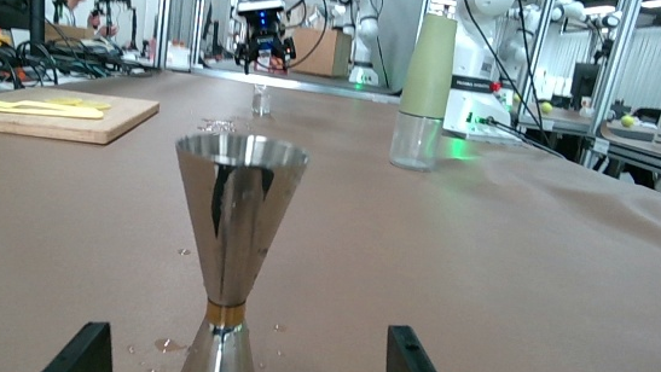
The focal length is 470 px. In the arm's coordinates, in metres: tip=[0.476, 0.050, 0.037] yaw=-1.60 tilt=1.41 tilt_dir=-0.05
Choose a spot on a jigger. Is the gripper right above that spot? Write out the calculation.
Jigger: at (241, 178)
Where the gripper would land: (251, 333)
Gap right in the picture ≈ -0.009 m
Gap up in the picture ≈ -0.004 m
Picture right, in the arm's axes = (cos(yaw), sin(yaw)) = (cos(-1.60), sin(-1.60)) = (-0.029, -1.000)
Picture up, in the arm's axes = (-sin(yaw), cos(yaw)) = (1.000, -0.029)
Move = gap right × picture right + gap up × picture up = -0.009 × (-0.029, -1.000) + (-0.004) × (1.000, -0.029) = (-0.004, 0.009) m
Goal = tip + move = (0.476, 0.050) + (-0.004, 0.009) = (0.472, 0.059) m
Length of the move = √((-0.004)² + 0.009²) = 0.010 m
Lined up (within 0.02 m)? 0.010 < 0.02, so yes
